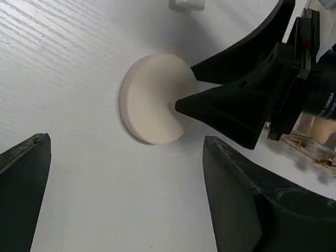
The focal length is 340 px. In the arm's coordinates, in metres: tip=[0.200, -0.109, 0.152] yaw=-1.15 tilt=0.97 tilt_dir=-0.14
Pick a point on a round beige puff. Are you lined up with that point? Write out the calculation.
Round beige puff: at (151, 101)
Where the gripper would land if lowered straight down: (19, 109)
Error right in the image ~ 0.117 m
Error up in the image ~ 0.000 m
Image right, in the arm's axes = (cos(yaw), sin(yaw)) = (cos(-1.15), sin(-1.15)) = (0.408, -0.913)
Image up, in the arm's axes = (-sin(yaw), cos(yaw)) = (0.913, 0.408)
Move = error right * image right + error up * image up = 0.117 * (0.408, -0.913) + 0.000 * (0.913, 0.408) = (0.048, -0.107) m
New position = tip + move = (0.200, -0.109) + (0.048, -0.107) = (0.248, -0.216) m
Length of the move = sqrt(0.048**2 + (-0.107)**2) = 0.117 m
Lined up (within 0.02 m)? 0.117 >= 0.02, so no
